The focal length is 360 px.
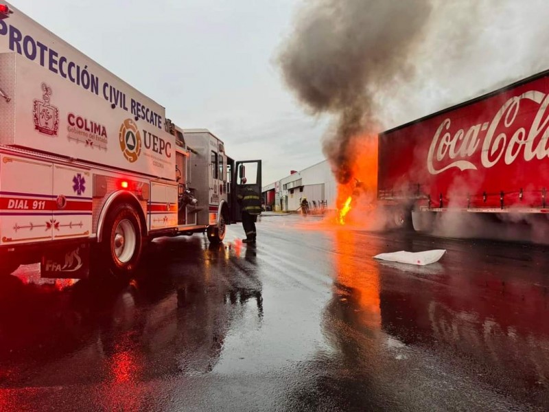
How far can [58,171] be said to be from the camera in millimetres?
4086

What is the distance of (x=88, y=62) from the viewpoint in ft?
16.5

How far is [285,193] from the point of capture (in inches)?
2472

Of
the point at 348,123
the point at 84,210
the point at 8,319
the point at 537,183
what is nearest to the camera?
the point at 8,319

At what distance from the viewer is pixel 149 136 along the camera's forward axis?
21.4ft

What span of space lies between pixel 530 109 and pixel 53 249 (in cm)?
1004

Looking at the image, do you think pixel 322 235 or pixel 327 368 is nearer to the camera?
pixel 327 368

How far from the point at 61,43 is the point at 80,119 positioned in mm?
1008

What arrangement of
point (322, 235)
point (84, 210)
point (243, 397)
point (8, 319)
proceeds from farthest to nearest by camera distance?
point (322, 235) > point (84, 210) > point (8, 319) > point (243, 397)

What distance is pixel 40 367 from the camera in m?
2.61

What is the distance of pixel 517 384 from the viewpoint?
235 cm

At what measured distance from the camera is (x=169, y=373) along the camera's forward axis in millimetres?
2518

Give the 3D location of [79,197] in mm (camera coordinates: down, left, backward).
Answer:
(-106, 2415, -4430)

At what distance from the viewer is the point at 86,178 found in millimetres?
4590

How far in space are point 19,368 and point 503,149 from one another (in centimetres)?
1059

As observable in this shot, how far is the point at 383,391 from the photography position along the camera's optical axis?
89.6 inches

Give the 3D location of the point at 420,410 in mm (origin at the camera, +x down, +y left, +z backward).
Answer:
(1183, -842, -2061)

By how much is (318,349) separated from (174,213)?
5193 mm

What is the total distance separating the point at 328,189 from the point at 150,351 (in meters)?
39.3

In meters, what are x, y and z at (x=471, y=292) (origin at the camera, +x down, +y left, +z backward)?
(1.15, -2.64, -4.77)

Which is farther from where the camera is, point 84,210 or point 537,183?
point 537,183

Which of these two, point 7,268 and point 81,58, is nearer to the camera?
point 7,268

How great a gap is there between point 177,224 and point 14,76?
445cm
